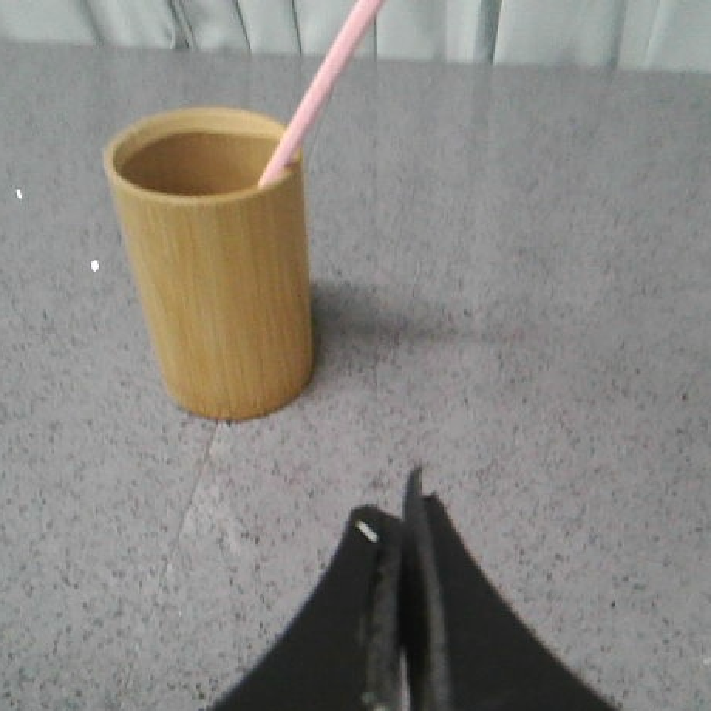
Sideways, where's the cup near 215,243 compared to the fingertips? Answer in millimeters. 74 millimeters left
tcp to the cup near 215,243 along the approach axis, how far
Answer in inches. 8.2 inches
